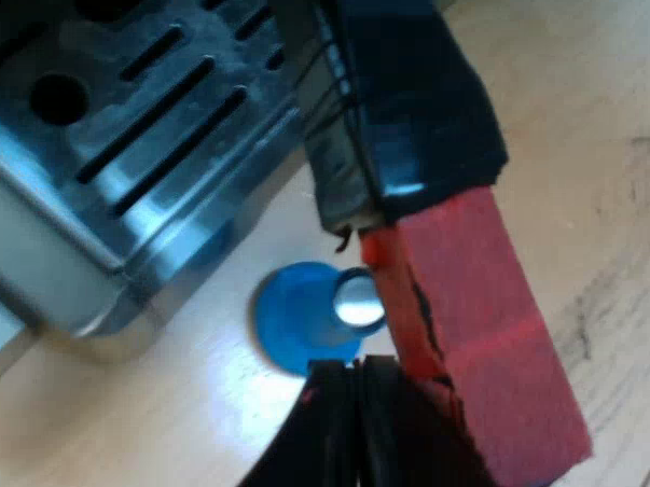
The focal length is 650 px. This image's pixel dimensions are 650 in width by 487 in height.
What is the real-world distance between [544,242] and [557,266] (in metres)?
0.014

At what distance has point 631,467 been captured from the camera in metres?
0.329

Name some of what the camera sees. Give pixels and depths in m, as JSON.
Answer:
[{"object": "blue tamper", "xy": [307, 316], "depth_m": 0.251}, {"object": "handle", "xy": [469, 332], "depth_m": 0.098}, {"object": "tray", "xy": [146, 149], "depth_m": 0.228}]

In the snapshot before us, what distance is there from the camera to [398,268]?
0.103 meters

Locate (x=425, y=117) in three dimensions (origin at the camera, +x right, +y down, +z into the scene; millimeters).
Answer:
(16, -20, 103)

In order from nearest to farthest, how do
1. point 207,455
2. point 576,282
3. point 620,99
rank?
point 207,455 → point 576,282 → point 620,99

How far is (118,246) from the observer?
0.217m

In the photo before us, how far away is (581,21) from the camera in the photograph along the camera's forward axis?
1.255 feet

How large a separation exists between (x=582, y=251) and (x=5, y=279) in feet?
0.902

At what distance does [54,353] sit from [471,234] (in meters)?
0.205

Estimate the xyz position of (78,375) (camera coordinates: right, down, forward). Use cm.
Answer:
(-9.6, 5.2, 25.7)

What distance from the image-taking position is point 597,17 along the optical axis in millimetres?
387

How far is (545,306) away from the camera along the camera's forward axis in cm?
33.3

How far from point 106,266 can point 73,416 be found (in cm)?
7.5

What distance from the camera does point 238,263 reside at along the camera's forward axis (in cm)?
28.7

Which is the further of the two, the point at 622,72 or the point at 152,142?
the point at 622,72

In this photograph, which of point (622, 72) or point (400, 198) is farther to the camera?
point (622, 72)

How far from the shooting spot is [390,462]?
81mm
